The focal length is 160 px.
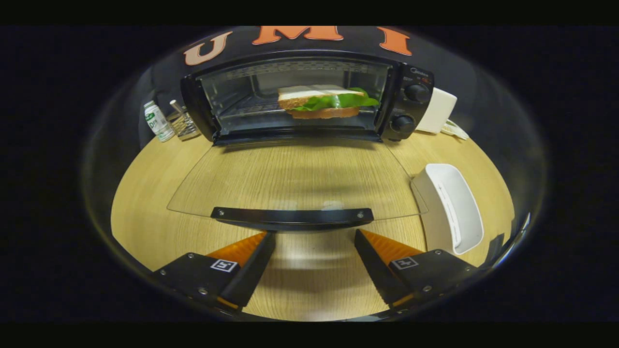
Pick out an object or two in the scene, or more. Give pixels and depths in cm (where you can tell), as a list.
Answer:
- black bar handle (292, 216): 14.1 cm
- small metal mesh holder (184, 124)
- light wood-grain table (145, 193)

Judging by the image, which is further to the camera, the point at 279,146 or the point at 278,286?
the point at 279,146

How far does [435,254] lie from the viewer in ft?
0.227

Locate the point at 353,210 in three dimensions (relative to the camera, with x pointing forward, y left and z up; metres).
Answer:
(0.141, -0.037, -0.032)

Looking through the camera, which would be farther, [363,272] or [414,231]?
[414,231]

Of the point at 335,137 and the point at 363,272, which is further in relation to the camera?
the point at 335,137

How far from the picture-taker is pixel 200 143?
0.301 metres

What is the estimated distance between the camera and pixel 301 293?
10.8 cm

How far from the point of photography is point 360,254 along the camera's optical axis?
0.423ft

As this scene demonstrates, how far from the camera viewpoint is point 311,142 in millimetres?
289

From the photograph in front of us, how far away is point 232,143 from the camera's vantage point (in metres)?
0.235

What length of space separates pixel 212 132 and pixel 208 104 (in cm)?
6.1

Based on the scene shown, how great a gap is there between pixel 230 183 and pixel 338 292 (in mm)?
207

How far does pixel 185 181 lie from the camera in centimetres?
20.7

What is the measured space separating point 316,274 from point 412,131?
0.270m

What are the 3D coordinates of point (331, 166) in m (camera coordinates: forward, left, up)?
(0.240, -0.027, 0.025)

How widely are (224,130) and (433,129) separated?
468 millimetres

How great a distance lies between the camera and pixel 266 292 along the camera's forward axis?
10.6 cm
